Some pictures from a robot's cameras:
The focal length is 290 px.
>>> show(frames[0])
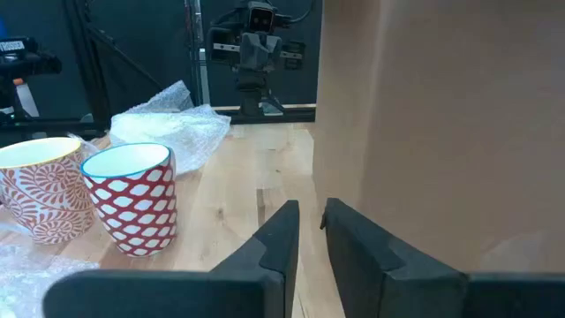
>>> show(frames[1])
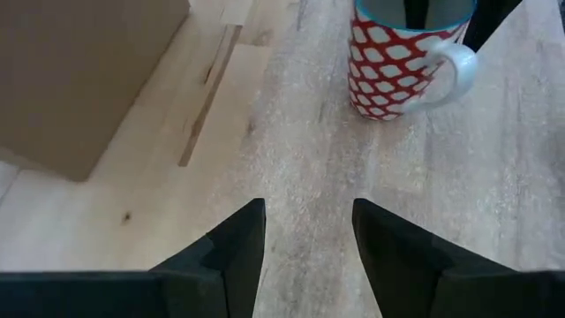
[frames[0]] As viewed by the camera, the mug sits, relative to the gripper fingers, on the left.
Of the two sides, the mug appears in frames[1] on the right.
